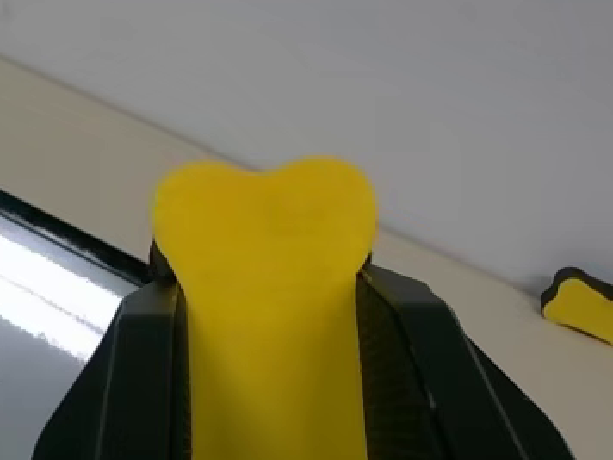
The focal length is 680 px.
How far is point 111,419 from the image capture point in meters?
0.064

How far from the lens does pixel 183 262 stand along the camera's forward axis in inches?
3.63

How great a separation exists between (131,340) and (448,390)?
0.112 feet

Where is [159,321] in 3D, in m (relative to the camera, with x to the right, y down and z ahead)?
(-0.017, 0.011, 0.079)

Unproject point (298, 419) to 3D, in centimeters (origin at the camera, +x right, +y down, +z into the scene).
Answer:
(-0.1, 2.5, 9.0)

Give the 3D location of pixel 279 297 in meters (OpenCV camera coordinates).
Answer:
(-0.004, 0.009, 0.094)

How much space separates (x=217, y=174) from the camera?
99 millimetres

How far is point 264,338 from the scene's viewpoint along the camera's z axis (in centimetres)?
9.2

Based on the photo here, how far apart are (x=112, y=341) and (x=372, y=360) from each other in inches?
1.31

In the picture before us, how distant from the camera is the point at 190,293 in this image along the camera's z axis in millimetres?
91

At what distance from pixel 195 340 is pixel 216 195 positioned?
21 mm

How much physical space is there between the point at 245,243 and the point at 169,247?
11 mm

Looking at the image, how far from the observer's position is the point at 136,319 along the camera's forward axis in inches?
3.10

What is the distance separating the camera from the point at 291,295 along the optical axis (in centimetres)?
9.4

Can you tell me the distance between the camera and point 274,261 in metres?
0.095

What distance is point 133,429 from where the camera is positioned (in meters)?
0.063
